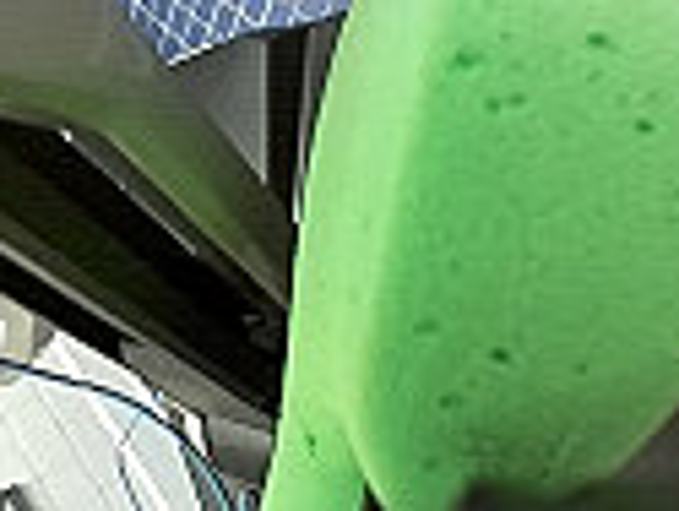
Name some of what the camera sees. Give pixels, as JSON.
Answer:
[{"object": "sponge", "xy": [529, 247]}]

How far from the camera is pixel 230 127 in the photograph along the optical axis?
0.441 meters

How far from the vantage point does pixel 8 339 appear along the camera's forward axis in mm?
525

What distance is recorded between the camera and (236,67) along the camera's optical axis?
0.435 meters

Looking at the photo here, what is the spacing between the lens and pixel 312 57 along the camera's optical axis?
44.2 cm

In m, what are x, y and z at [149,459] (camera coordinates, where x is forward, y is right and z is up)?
(1.116, -0.453, -0.486)

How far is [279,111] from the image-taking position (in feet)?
1.413

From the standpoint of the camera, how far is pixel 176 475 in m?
1.062

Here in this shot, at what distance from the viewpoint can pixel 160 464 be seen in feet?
3.612

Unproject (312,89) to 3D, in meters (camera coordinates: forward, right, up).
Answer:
(0.439, -0.025, 0.153)

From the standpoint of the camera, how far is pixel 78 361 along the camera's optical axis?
1135mm
